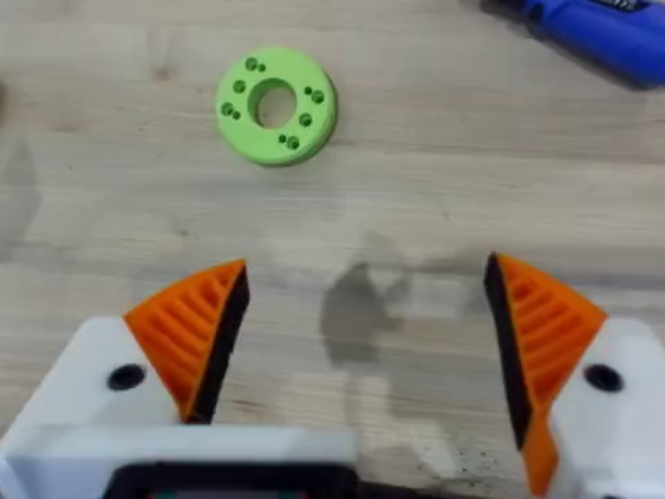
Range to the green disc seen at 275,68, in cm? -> 37.8 cm.
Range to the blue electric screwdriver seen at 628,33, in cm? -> 32.9 cm.
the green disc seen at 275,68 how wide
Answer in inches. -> 3.6 in.
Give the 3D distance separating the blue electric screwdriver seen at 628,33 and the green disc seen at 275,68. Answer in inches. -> 9.5 in.
